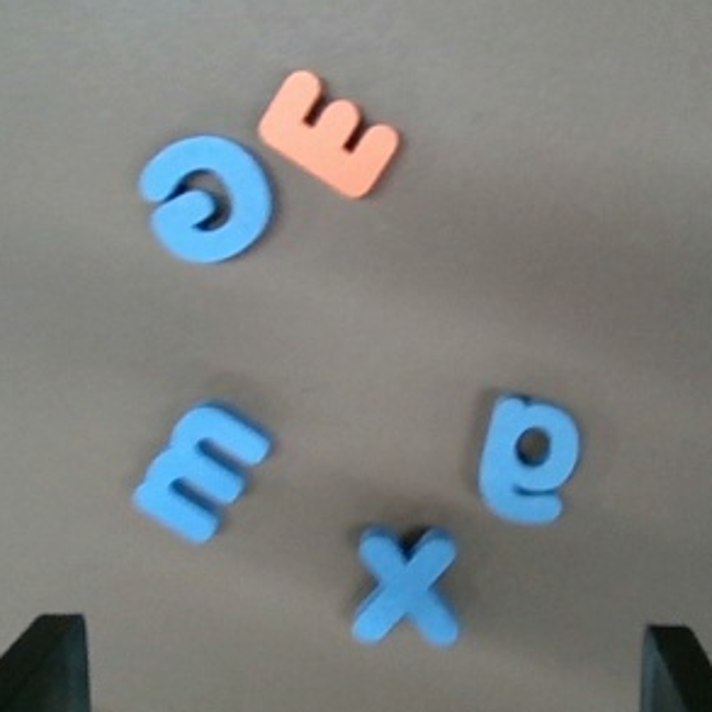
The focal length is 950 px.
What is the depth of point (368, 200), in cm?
24.6
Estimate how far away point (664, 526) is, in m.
0.261
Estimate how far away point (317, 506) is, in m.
0.264
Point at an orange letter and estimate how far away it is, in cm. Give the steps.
Position in the image: (329, 144)
Edge pixels: (276, 99), (383, 171)
Size in the image = √((383 - 276)² + (171 - 99)²) = 129 px
True size ≈ 3.2 cm
Depth = focal length · true size / size in the image = 950 · 3.2 / 129 = 23.6 cm
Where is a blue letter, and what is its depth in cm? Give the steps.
Position in the image: (183, 217)
Edge pixels: (189, 140), (228, 257)
Size in the image = √((228 - 189)² + (257 - 140)²) = 123 px
True size ≈ 3.1 cm
Depth = focal length · true size / size in the image = 950 · 3.1 / 123 = 23.9 cm
